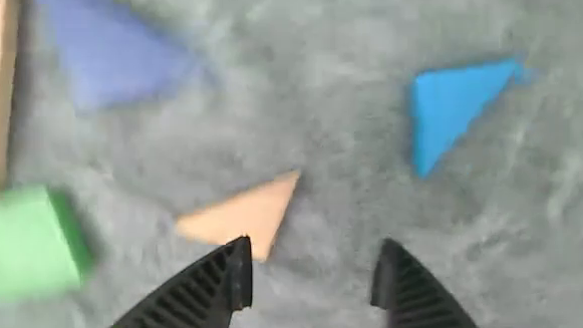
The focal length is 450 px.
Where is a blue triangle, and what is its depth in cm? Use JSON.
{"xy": [449, 97], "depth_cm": 15.3}
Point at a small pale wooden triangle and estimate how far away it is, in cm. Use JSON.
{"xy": [252, 213], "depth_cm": 16.4}
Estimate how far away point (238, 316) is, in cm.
17.6
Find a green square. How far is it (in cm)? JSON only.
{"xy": [23, 245], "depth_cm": 16.4}
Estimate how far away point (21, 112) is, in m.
0.155
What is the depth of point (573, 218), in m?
0.172
